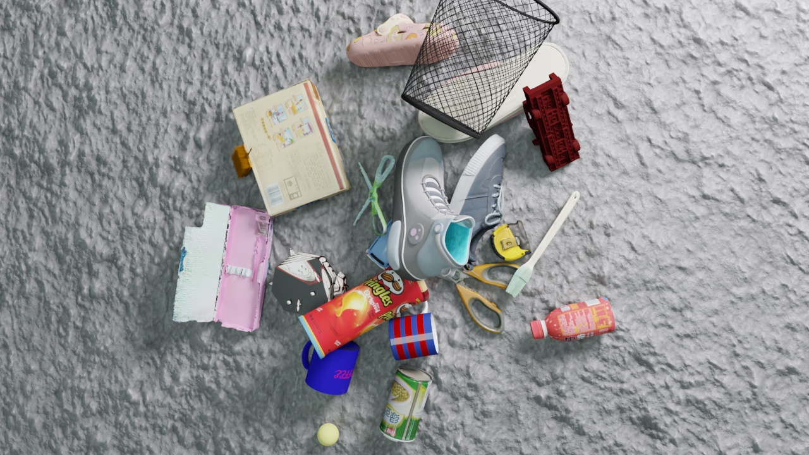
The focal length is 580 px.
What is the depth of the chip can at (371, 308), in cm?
100.1
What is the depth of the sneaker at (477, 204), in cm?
100.1
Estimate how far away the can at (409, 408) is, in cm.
104.5
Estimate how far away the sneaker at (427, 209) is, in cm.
93.8
